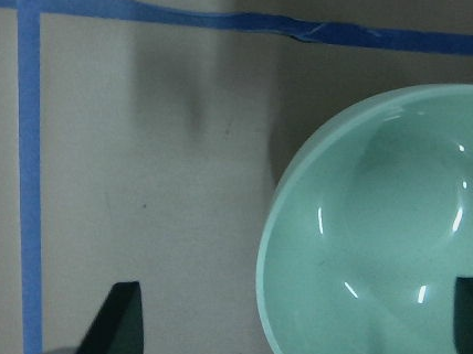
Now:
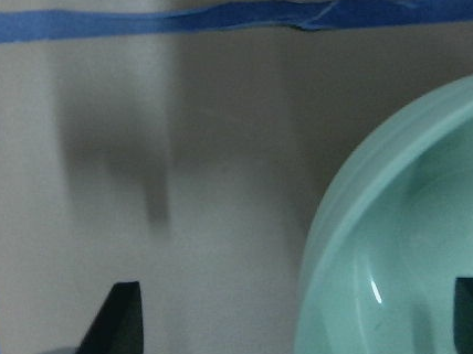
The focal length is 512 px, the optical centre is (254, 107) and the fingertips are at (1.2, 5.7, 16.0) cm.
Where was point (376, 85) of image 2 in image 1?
[344, 86]
